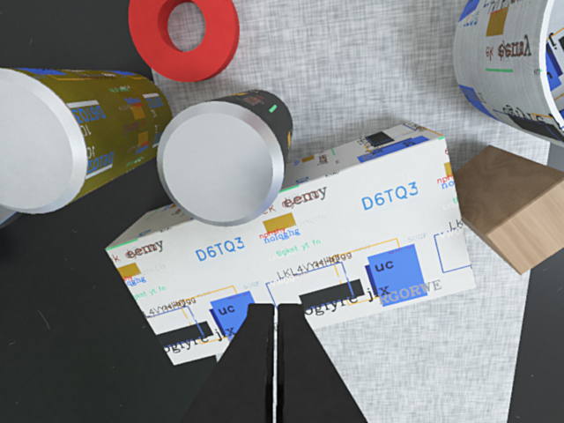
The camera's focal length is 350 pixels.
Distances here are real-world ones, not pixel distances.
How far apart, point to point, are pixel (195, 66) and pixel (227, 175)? around 13.0 cm
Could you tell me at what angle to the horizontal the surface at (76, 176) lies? around 44 deg
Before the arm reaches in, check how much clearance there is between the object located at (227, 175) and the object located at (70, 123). around 3.7 cm
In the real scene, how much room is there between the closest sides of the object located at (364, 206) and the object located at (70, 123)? around 4.0 cm
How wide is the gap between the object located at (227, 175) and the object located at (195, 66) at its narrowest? around 1.9 cm
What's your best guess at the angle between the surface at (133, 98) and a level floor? around 90 deg
